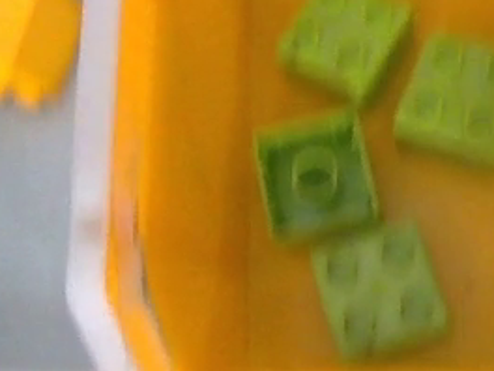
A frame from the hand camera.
(1) Is the lime brick seen at [382, 300] more than 19 mm in width? True or false?
Solution: True
(2) How far does the lime brick seen at [382, 300] lie from the point of view of this shot? Roughly is fine.
Solution: 200 mm
(3) depth from camera for the lime green lego seen at [461, 103]
Roughly is fine.
Solution: 208 mm
(4) Measure how far the lime green lego seen at [461, 103] and the lime brick seen at [382, 300] are from each other. Roughly is fine.
Solution: 60 mm
